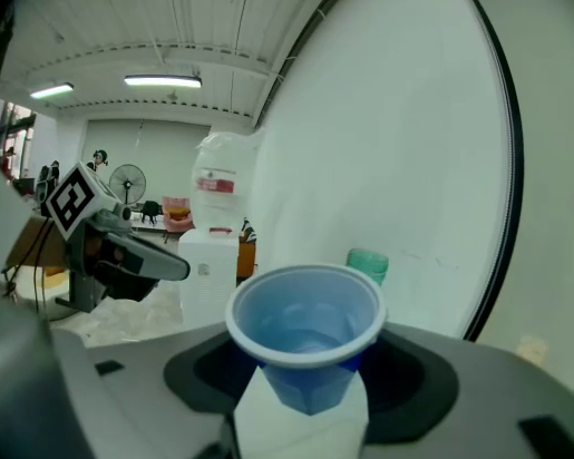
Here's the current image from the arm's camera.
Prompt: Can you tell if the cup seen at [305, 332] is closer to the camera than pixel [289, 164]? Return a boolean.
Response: true

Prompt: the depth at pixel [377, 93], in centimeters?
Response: approx. 36.0 cm

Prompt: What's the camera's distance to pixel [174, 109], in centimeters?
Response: approx. 306.8 cm

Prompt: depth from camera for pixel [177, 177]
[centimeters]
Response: approx. 355.4 cm

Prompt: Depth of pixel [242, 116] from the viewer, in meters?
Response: approx. 3.580 m

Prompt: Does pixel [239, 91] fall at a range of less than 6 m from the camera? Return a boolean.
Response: true

